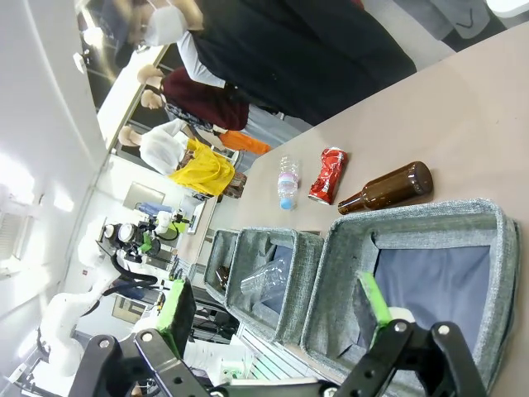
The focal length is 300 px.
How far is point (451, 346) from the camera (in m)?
0.081
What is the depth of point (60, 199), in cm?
362.0
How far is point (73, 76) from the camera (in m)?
2.678
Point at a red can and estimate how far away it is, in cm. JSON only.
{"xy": [322, 192], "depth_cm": 63.2}
